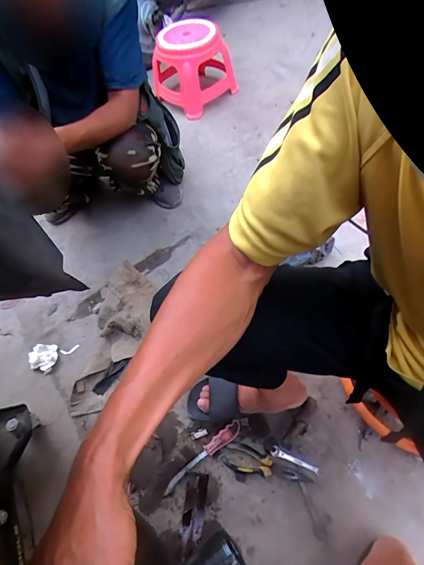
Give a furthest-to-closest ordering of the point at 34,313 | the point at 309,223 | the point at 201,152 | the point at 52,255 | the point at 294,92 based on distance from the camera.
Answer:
the point at 294,92
the point at 201,152
the point at 34,313
the point at 52,255
the point at 309,223

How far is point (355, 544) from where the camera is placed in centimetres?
65.7

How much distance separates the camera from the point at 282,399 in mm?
707

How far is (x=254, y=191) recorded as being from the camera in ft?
1.072

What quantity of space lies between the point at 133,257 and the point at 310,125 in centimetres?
88.6

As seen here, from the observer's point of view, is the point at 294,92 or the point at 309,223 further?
the point at 294,92

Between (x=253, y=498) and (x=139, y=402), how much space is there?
22.70 inches

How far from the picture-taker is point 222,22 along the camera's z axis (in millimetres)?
1874

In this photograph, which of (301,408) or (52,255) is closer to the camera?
(52,255)

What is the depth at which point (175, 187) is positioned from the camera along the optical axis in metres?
1.217

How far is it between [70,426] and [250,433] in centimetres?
43.9

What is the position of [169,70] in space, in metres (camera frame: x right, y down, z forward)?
(-0.207, -1.028, 1.620)

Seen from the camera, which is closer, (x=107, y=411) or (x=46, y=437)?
(x=107, y=411)

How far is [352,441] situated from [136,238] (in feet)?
2.836

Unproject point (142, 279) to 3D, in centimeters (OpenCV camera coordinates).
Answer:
(-19.9, -0.8, 95.5)

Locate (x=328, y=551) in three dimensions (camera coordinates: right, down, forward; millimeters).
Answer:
(227, 523, 650)

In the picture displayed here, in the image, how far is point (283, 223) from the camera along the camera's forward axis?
12.54 inches

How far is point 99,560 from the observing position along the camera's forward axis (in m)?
0.231

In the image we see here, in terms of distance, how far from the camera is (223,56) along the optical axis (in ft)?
4.569

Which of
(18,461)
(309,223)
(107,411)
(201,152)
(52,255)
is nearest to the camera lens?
(107,411)

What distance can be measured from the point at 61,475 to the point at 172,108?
1.430 m

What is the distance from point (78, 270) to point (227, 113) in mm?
995

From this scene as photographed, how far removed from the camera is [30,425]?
2.446 feet
